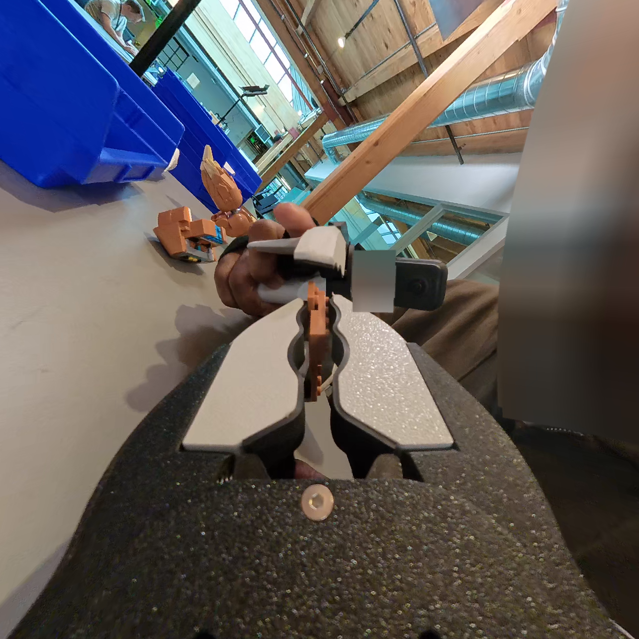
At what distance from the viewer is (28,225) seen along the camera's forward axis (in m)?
0.173

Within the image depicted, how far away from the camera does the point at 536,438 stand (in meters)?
0.221

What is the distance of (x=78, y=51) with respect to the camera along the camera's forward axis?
6.61 inches

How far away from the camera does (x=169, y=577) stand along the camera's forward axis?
4.1cm

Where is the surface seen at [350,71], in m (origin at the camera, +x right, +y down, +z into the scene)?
(0.551, -4.384, 4.744)

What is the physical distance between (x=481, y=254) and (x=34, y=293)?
105.42 inches

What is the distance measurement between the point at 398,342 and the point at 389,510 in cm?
5.6

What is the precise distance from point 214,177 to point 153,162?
13.8 cm

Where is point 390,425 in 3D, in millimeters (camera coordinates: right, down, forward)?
(18, 27, 68)

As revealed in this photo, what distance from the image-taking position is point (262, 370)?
0.277 ft

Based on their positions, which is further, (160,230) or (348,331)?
(160,230)

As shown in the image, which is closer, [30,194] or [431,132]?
[30,194]

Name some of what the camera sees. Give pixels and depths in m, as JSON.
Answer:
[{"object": "grey table", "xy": [69, 311], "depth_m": 0.154}, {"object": "loose brown-and-blue sub-assembly", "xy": [188, 235], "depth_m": 0.288}, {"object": "orange plate assembly", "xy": [317, 340], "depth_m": 0.112}]

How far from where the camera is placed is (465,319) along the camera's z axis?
340 millimetres

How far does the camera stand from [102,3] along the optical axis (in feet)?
10.197

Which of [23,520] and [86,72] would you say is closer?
[23,520]

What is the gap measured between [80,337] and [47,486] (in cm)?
7.9

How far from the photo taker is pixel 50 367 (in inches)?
4.94
